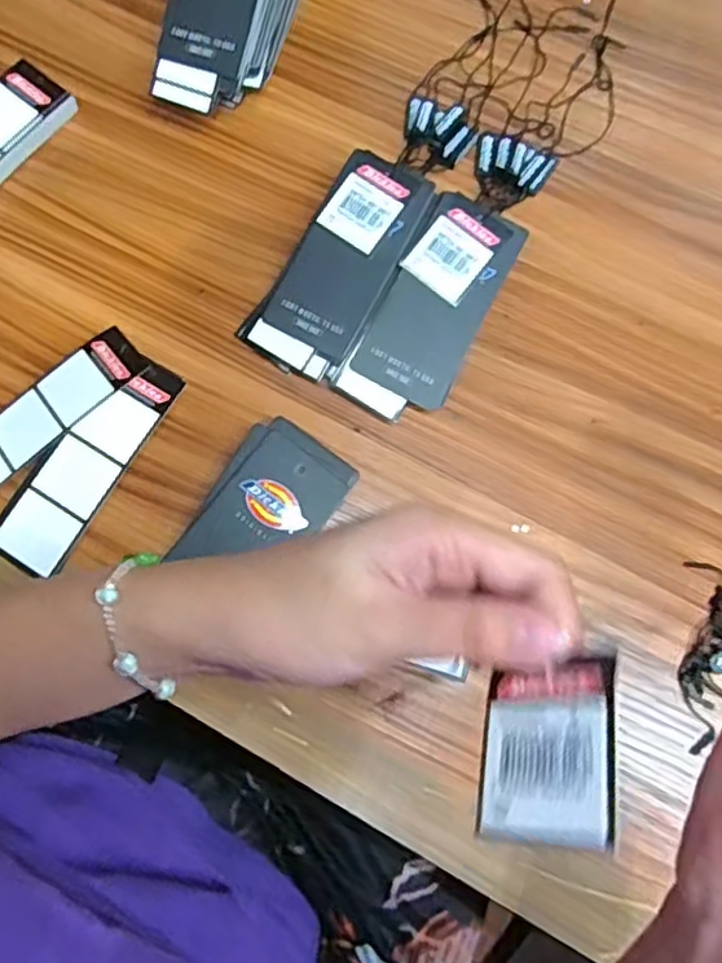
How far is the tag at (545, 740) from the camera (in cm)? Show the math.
Endpoints: (586, 651), (586, 851)
True size ≈ 5.2 cm
Size in pixels = 851 - 651 = 200 px
Focal length ≈ 740 px
Depth = focal length · true size / size in pixels = 740 · 5.2 / 200 = 19.2 cm
